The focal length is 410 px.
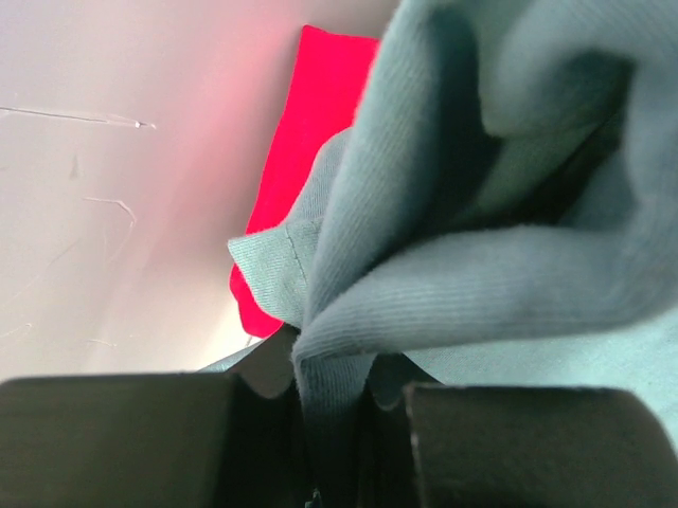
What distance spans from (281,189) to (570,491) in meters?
0.21

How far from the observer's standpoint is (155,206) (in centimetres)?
19.9

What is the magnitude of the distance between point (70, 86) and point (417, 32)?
13.0 cm

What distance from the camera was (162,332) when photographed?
25.5 cm

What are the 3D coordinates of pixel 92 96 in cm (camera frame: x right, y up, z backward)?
(-9.0, 5.8, -14.8)

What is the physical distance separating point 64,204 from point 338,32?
18.1 cm

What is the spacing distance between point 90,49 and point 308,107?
0.10 m

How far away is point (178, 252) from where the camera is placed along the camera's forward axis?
0.23 m

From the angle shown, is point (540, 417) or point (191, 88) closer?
point (540, 417)

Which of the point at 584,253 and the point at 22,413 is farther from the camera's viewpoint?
the point at 584,253

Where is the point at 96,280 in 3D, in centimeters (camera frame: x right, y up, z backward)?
(-11.4, -1.1, -19.2)

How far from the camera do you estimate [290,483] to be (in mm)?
70

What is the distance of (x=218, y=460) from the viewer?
38mm

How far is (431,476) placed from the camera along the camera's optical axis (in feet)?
0.11

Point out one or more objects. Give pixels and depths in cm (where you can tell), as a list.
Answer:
- grey-blue shirt (498, 212)
- red shirt (307, 138): 21.3 cm

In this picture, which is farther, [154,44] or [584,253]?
[154,44]

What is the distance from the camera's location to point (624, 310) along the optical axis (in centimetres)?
6.1

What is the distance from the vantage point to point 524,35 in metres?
0.07
